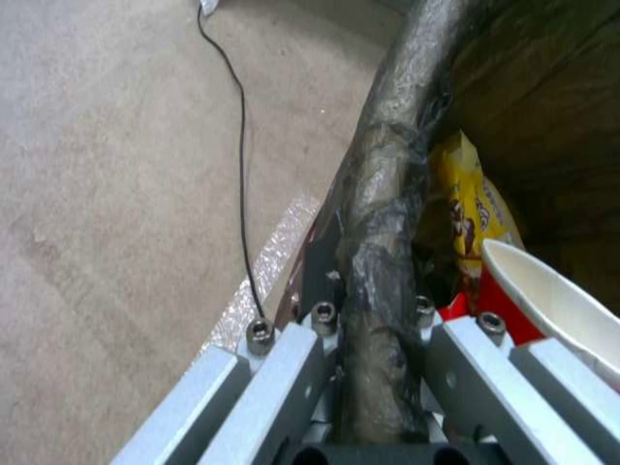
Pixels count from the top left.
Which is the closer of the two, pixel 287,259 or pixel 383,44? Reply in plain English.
Pixel 287,259 is nearer the lens.

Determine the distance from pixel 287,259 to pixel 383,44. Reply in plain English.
Best guess: 18.8 inches.

